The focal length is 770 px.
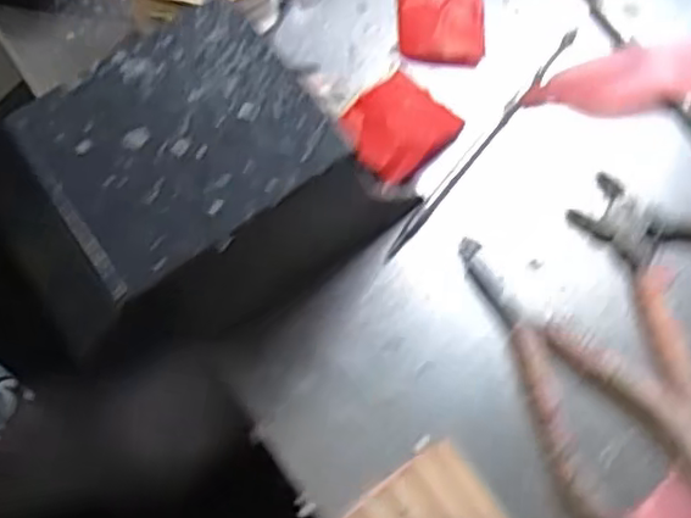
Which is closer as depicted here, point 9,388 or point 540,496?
point 540,496

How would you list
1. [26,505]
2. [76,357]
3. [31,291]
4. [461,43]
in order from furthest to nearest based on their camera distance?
[31,291] > [76,357] > [26,505] > [461,43]

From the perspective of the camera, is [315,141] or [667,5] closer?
[315,141]

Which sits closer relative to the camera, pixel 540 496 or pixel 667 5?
pixel 540 496

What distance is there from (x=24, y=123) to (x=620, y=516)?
254 millimetres

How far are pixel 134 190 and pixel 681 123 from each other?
24.6 centimetres

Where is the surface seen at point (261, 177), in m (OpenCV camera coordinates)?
(-0.028, -0.027, 0.253)

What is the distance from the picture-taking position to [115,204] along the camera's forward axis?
0.253 metres

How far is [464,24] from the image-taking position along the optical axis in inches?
14.44

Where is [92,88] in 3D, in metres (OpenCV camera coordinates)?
(-0.088, -0.059, 0.267)

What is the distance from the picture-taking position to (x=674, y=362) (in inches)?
11.84

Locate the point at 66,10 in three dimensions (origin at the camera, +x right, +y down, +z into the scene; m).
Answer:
(-0.139, -0.124, 0.385)

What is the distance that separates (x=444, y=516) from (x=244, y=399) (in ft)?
0.299

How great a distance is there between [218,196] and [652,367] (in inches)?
7.16

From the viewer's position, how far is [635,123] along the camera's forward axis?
355mm

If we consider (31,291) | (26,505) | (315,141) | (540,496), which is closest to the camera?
(315,141)

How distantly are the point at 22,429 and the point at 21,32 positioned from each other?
21.0cm

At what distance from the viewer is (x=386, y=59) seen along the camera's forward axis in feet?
1.224

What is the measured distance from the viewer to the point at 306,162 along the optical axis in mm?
253

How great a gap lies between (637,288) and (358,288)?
0.380 feet

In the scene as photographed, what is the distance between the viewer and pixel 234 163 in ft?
0.834

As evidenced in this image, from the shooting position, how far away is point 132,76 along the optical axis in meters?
0.269

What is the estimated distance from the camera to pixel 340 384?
31.5 cm
